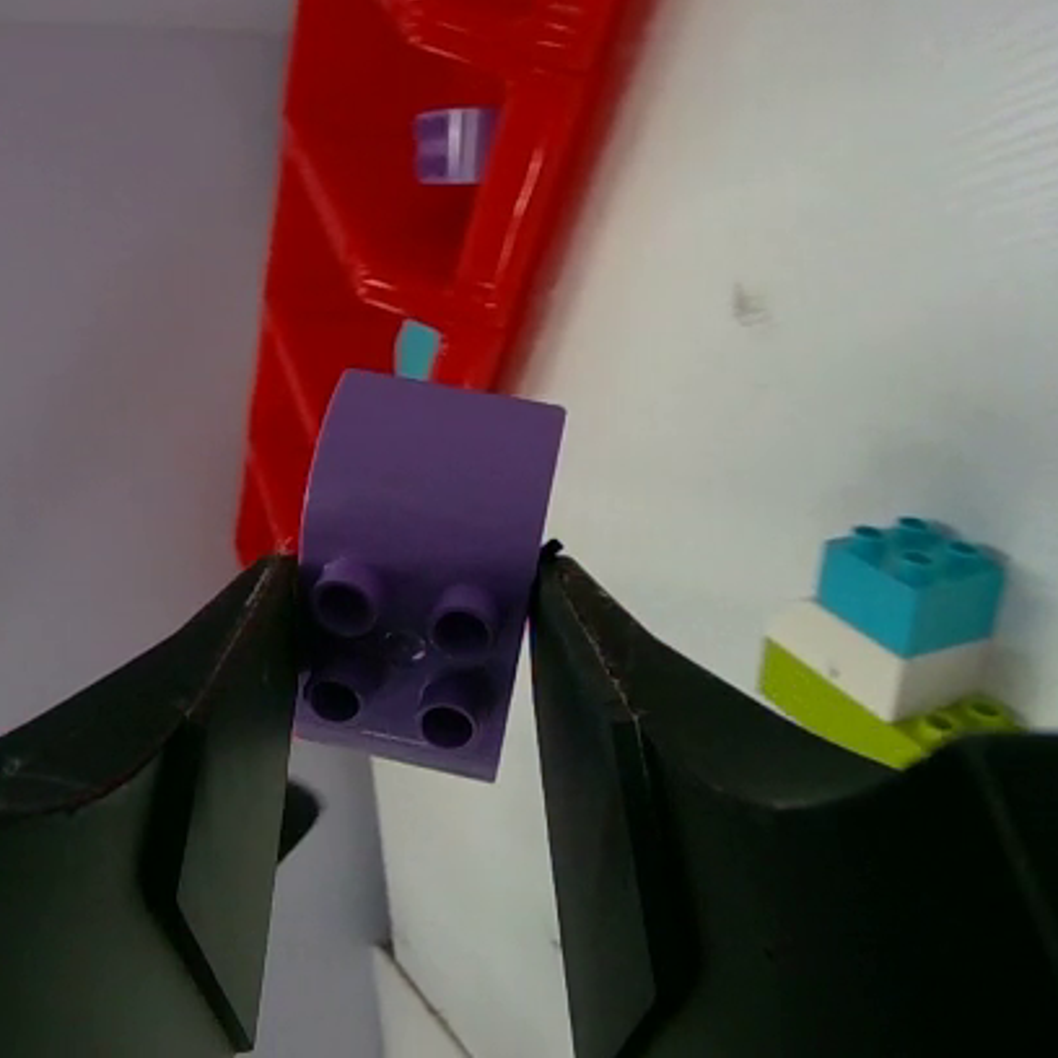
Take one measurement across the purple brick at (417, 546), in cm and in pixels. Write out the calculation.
Real span ~ 5.2 cm
Endpoints: (378, 753), (448, 389)
Span in pixels = sqrt((448 - 378)**2 + (753 - 389)**2) = 371 px
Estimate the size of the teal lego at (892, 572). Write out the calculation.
Real span ~ 4.4 cm
Endpoints: (838, 540), (991, 632)
Span in pixels = sqrt((991 - 838)**2 + (632 - 540)**2) = 179 px
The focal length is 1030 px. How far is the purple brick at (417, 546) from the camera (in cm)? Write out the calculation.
Depth = focal length * real span / span in pixels = 1030 * 5.2 / 371 = 14.4 cm
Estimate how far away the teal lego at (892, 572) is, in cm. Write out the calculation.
Depth = focal length * real span / span in pixels = 1030 * 4.4 / 179 = 25.3 cm
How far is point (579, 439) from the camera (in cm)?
44.6
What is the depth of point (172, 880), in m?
0.07
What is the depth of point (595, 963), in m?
0.09
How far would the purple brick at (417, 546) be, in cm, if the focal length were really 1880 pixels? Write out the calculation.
Depth = focal length * real span / span in pixels = 1880 * 5.2 / 371 = 26.4 cm
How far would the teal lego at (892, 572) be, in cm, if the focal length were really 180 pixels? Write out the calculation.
Depth = focal length * real span / span in pixels = 180 * 4.4 / 179 = 4.4 cm
